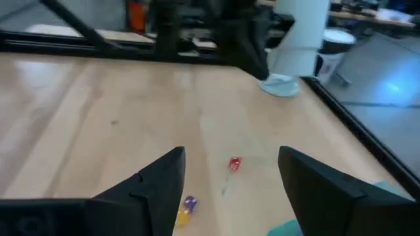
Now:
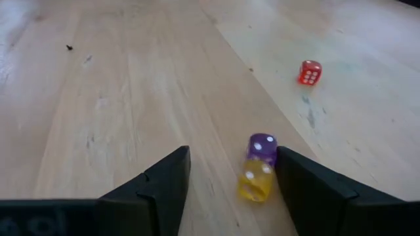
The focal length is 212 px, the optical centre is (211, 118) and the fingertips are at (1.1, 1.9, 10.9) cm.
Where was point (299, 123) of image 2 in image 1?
[216, 192]
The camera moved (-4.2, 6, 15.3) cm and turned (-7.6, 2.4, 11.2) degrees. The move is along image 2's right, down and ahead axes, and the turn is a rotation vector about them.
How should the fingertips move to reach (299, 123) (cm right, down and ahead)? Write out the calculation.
In image 1: (216, 192)
Lens distortion: small
With the camera's turn undone = (216, 192) rotated by (7.6, -2.4, -11.2) degrees = (218, 160)
Shift in x = 218 - 299 = -81 px
Pixels from centre = 218 - 211 = 7 px
Depth = (focal length × move right - pixels from centre × move ahead) / shift = (212 × (-4.2) - 7 × 15.3) / (-81) = (-890.4 - 107.1) / (-81) = -997.5 / (-81) = 12.3 cm
Right of the camera = (x - centre x) × depth / focal length = (299 - 211) × 12.3 / 212 = 5.1 cm
Down from the camera = (y - centre y) × depth / focal length = (123 - 118) × 12.3 / 212 = 0.3 cm
Offset = (right, down, depth) - fingertips = (5.1, 0.3, 12.3) - (1.1, 1.9, 10.9) = (4.0, -1.6, 1.4) cm
Would closing now pinch that exact spot? no
